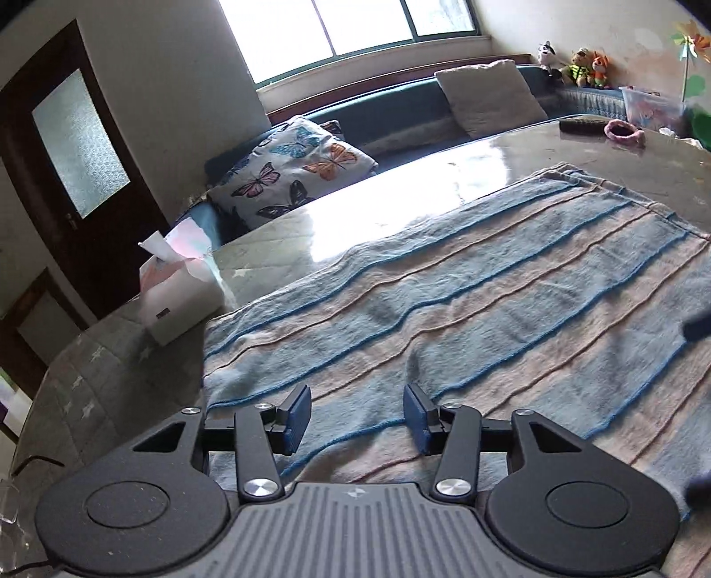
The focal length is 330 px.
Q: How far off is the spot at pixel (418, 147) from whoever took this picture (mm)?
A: 1640 mm
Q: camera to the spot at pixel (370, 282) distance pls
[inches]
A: 9.9 in
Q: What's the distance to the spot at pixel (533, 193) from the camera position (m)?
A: 0.282 m
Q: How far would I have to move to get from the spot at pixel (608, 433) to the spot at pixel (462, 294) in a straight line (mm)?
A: 130 mm
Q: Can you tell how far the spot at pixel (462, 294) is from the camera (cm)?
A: 21.3 cm
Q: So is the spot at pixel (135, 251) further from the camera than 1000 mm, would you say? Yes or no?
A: Yes
